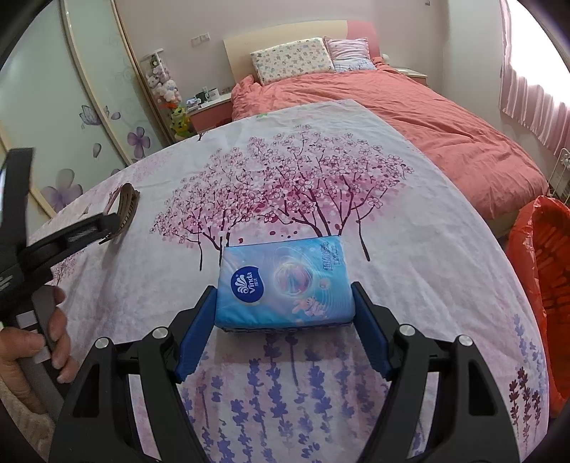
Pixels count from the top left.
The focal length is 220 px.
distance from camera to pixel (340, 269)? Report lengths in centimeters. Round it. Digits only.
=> 11
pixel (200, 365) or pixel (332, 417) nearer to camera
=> pixel (332, 417)
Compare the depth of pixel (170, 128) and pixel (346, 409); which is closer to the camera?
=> pixel (346, 409)
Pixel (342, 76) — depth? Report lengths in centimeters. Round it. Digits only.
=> 135
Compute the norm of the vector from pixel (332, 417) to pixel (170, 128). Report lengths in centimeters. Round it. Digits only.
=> 235
